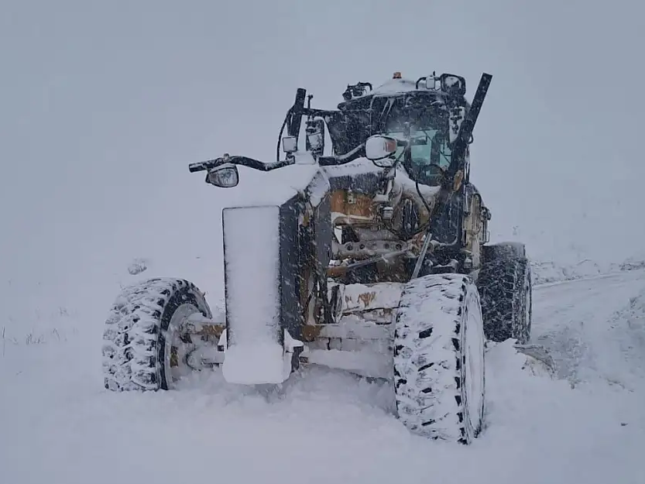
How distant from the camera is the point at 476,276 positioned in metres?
6.25

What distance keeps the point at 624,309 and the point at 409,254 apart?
4011 millimetres

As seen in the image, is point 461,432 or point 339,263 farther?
point 339,263

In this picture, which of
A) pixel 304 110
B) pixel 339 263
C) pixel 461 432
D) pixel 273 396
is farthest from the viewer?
pixel 304 110

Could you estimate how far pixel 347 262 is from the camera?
5.10m

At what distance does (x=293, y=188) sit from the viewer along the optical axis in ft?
12.6

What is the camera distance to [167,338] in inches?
170

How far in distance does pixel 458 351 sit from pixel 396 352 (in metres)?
0.32

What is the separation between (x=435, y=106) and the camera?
5.79 meters

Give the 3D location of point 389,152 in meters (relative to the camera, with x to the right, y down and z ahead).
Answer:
(0.42, -0.56, 4.06)

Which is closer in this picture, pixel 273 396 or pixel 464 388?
pixel 464 388

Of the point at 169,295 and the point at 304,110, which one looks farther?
the point at 304,110

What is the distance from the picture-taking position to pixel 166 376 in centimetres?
422

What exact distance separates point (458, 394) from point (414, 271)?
1639 mm

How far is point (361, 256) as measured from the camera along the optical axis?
17.1 ft

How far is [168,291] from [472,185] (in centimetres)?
375

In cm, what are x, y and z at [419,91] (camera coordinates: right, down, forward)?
(87, -135, 582)

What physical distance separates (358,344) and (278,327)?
70 centimetres

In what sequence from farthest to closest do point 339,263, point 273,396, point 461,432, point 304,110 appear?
point 304,110, point 339,263, point 273,396, point 461,432

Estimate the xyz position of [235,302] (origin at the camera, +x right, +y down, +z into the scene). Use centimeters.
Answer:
(-50, 35, 366)

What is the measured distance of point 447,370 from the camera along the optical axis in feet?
11.1

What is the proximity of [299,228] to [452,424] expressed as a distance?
139 centimetres

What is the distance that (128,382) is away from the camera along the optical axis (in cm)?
414
